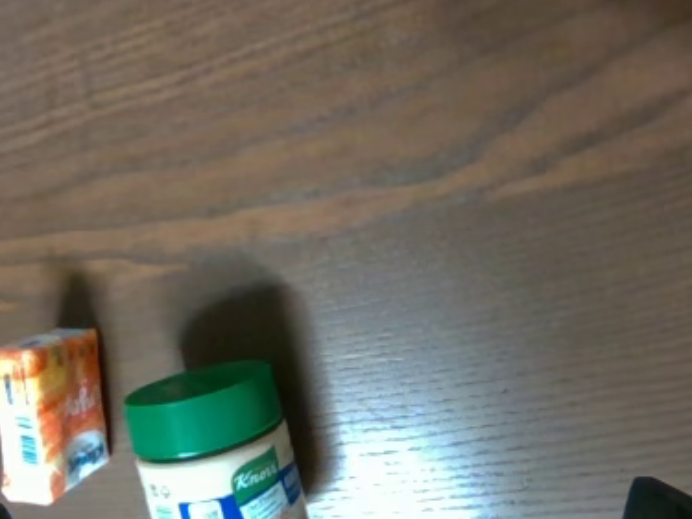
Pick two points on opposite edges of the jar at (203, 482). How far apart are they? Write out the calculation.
Physical span: about 6.1 cm
Edge pixels: (147, 497), (293, 460)
Apparent span = sqrt((293 - 147)^2 + (497 - 460)^2) = 151 px
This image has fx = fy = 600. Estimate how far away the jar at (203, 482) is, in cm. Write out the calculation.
Depth = focal length * physical span / apparent span = 600 * 6.1 / 151 = 24.2 cm
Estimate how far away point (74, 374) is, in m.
0.292
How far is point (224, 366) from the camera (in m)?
0.276
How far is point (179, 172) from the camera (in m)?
0.278
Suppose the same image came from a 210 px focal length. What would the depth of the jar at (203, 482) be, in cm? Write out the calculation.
Depth = focal length * physical span / apparent span = 210 * 6.1 / 151 = 8.5 cm
